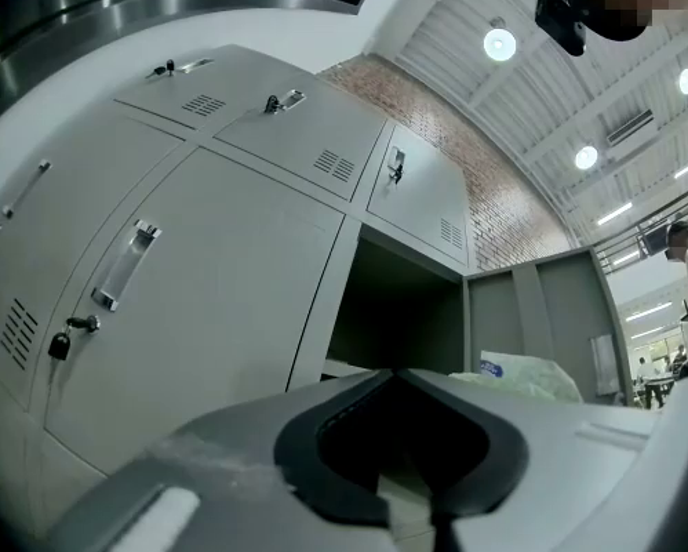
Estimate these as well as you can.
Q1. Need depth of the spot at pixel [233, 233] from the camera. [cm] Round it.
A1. ~25cm

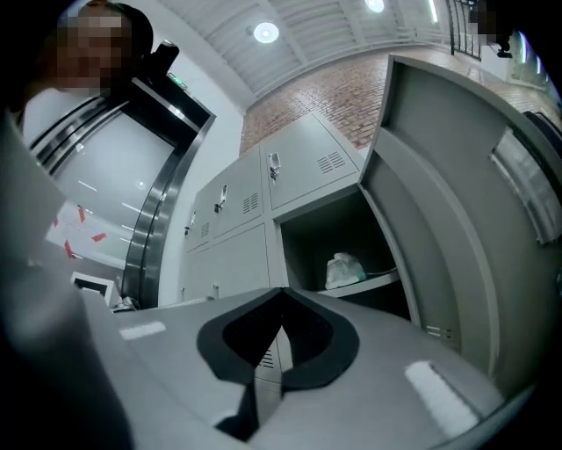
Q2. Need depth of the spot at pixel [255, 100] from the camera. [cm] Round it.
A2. ~263cm

